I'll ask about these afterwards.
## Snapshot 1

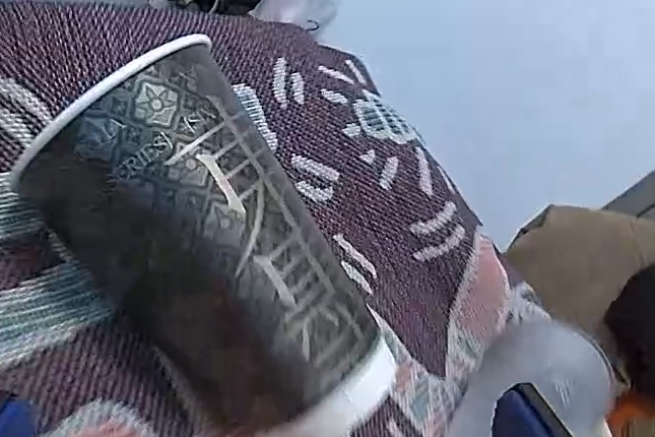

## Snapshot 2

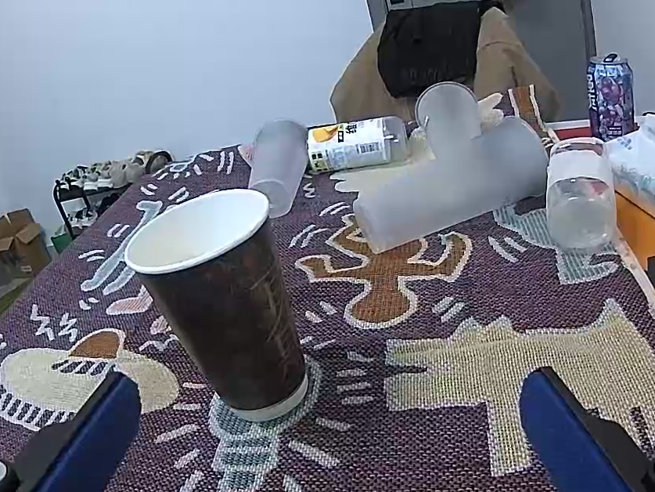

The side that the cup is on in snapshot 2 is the left.
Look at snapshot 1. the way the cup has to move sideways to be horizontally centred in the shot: right.
